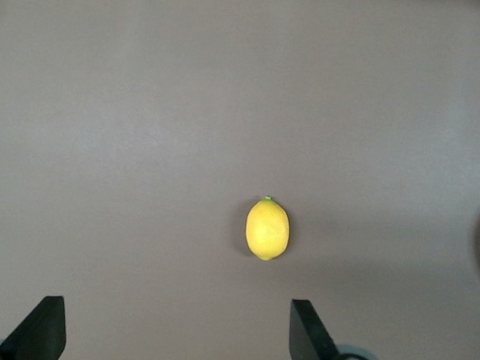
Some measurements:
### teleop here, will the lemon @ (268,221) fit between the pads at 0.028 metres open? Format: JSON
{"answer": false}

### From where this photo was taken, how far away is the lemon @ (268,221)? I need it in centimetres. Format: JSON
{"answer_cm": 54.6}

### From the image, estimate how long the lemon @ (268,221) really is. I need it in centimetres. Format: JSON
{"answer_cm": 9.3}

